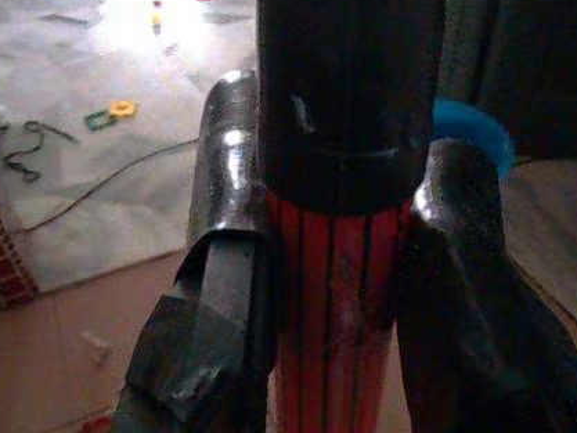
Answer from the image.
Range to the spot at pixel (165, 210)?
That's 121 cm.
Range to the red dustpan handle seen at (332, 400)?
That's 10 cm.
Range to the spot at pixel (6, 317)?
That's 103 cm.
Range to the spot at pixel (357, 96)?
That's 6 cm.
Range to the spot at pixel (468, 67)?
That's 115 cm.
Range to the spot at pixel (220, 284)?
That's 7 cm.
